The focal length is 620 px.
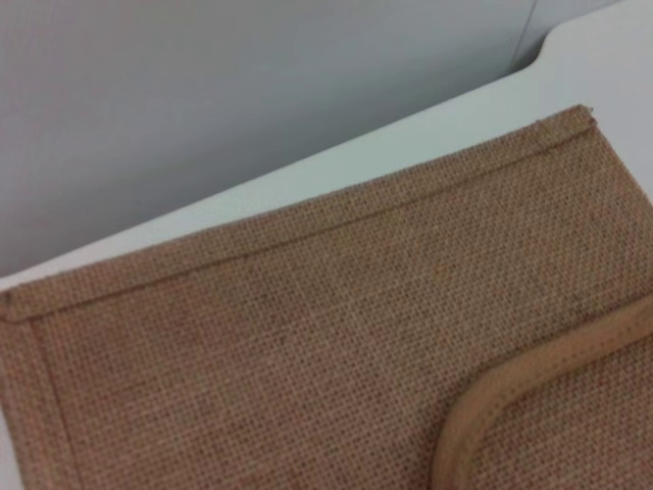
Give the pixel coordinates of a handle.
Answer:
(493, 389)

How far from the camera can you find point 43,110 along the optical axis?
243 millimetres

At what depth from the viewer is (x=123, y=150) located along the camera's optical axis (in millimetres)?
281

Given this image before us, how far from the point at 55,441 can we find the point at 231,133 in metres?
0.163

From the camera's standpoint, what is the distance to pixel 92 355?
0.766 ft

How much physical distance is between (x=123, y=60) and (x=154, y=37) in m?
0.015

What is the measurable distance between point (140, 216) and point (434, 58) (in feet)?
0.612

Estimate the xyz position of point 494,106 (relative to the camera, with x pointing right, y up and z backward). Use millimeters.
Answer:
(98, 80, -352)

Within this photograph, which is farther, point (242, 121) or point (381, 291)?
point (242, 121)

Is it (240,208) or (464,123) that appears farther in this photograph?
(464,123)

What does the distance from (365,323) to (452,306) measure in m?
0.038

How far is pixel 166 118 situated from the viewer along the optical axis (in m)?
0.280

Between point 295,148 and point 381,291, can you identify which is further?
point 295,148

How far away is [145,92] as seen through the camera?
263 mm

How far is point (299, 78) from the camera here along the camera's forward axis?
1.009 feet

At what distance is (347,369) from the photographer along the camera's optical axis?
240mm

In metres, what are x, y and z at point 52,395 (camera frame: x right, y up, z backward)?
(-0.095, -0.053, -0.223)

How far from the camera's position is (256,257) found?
262 mm
